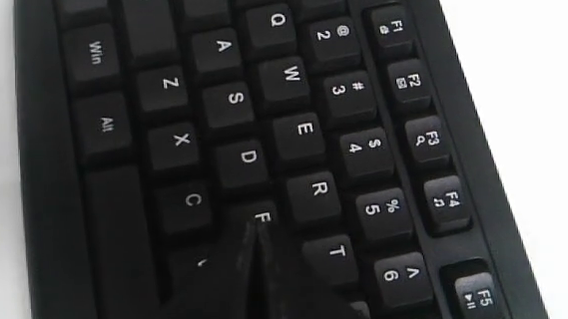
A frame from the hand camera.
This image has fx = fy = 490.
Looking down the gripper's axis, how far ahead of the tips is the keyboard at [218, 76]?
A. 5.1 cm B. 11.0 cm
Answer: A
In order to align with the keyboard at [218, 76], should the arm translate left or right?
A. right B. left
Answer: B
